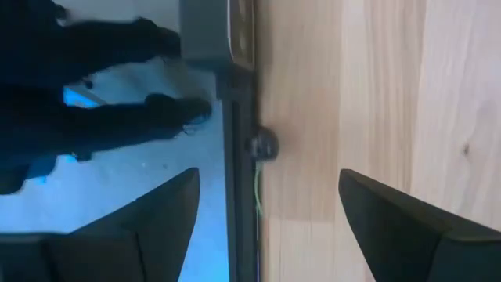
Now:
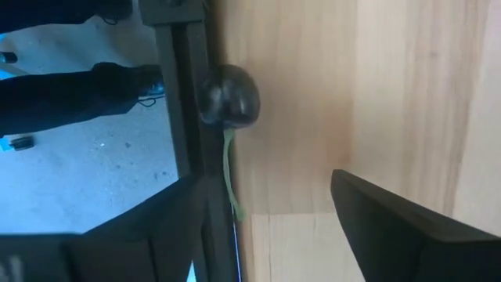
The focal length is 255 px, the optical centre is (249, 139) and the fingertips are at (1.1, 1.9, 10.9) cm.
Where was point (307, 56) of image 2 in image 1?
[310, 121]
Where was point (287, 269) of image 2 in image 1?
[294, 264]
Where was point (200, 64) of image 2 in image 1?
[246, 126]
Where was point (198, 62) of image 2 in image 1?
[245, 125]
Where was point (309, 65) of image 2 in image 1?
[311, 127]
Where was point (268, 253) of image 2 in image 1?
[279, 250]
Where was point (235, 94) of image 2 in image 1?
[264, 143]
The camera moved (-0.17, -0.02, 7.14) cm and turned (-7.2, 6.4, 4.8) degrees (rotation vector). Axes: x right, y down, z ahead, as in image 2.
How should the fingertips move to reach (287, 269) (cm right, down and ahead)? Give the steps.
In image 1: (294, 264)
Lens distortion: small
Corrected for the turn = (294, 264) rotated by (7.2, -6.4, -4.8) degrees = (272, 222)
Disparity in y = 222 - 269 = -47 px
Pixels from centre = 222 - 139 = 83 px
Depth = (focal length · move down - pixels from centre · move ahead) / disparity = (255 · (-0.02) - 83 · 7.14) / (-47) = (-5.1 - 592.62) / (-47) = -597.72 / (-47) = 12.7 cm
Right of the camera = (x - centre x) · depth / focal length = (287 - 249) · 12.7 / 255 = 1.9 cm
Down from the camera = (y - centre y) · depth / focal length = (269 - 139) · 12.7 / 255 = 6.5 cm
Offset = (right, down, depth) - fingertips = (1.9, 6.5, 12.7) - (1.1, 1.9, 10.9) = (0.8, 4.6, 1.8) cm
Would closing now pinch that exact spot? no
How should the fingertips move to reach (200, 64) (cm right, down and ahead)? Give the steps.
In image 1: (246, 126)
Lens distortion: small
Corrected for the turn = (246, 126) rotated by (7.2, -6.4, -4.8) degrees = (215, 95)
Disparity in y = 95 - 64 = 31 px
Pixels from centre = 95 - 139 = -44 px
Depth = (focal length · move down - pixels from centre · move ahead) / disparity = (255 · (-0.02) - (-44) · 7.14) / 31 = (-5.1 - (-314.16)) / 31 = 309.06 / 31 = 10.0 cm
Right of the camera = (x - centre x) · depth / focal length = (200 - 249) · 10.0 / 255 = -1.9 cm
Down from the camera = (y - centre y) · depth / focal length = (64 - 139) · 10.0 / 255 = -2.9 cm
Offset = (right, down, depth) - fingertips = (-1.9, -2.9, 10.0) - (1.1, 1.9, 10.9) = (-3.0, -4.8, -0.9) cm
Would closing now pinch that exact spot? no
